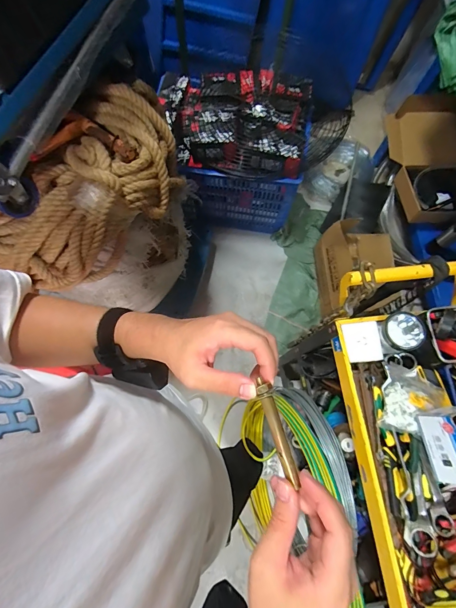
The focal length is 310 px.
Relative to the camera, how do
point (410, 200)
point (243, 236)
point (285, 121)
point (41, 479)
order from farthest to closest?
point (243, 236)
point (410, 200)
point (285, 121)
point (41, 479)

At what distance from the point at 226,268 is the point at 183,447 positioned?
4.135 feet

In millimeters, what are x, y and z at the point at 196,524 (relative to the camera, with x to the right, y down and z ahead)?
(-32, 225, 315)

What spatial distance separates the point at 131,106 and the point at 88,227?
0.299m

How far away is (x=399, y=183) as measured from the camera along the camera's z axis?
132.6 cm

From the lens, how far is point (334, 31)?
1.301 meters

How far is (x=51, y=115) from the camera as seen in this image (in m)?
0.569

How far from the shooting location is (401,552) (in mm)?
589

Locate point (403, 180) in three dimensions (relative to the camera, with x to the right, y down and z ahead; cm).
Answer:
(74.5, -52.3, 131.2)

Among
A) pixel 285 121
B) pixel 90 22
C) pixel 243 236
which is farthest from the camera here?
pixel 243 236

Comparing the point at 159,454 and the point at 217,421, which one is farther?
the point at 217,421

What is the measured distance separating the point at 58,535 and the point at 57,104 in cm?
67.9

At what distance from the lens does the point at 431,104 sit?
1.197m

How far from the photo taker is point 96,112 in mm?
713

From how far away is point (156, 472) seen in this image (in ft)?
0.950

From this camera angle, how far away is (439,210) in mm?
1241

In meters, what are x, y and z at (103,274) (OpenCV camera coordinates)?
(-0.359, -0.084, 0.889)

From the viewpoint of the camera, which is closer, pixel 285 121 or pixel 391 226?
pixel 285 121

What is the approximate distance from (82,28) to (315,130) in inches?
50.14

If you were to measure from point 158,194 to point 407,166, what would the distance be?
1.117 metres

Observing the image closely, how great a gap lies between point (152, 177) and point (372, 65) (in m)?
1.606

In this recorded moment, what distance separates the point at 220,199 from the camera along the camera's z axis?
53.76 inches

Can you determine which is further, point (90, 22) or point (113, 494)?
point (90, 22)
